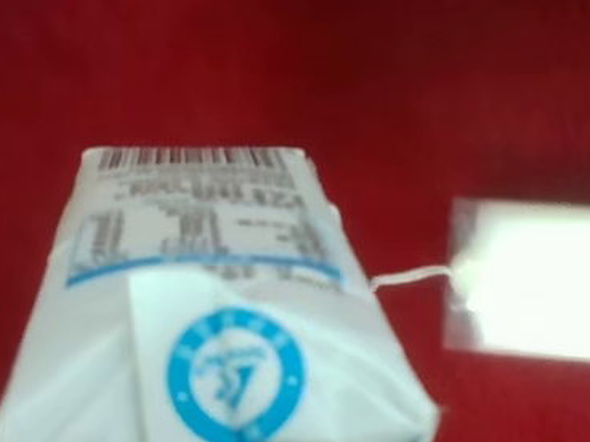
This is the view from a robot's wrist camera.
[request] Range to the surface at (398, 255)? Report lengths in inches.
[reply] approximately 13.2 inches
[request] Compute the depth of the surface at (334, 170) in camera coordinates. Report lengths in inches.
[reply] approximately 13.5 inches
[request] distance the surface at (334, 170) and the surface at (566, 154)
Report lengths in inches.
[reply] approximately 3.1 inches
[request] Where along the depth axis is the surface at (566, 154), counting from the camera? Report lengths in inches.
[reply] approximately 13.2 inches
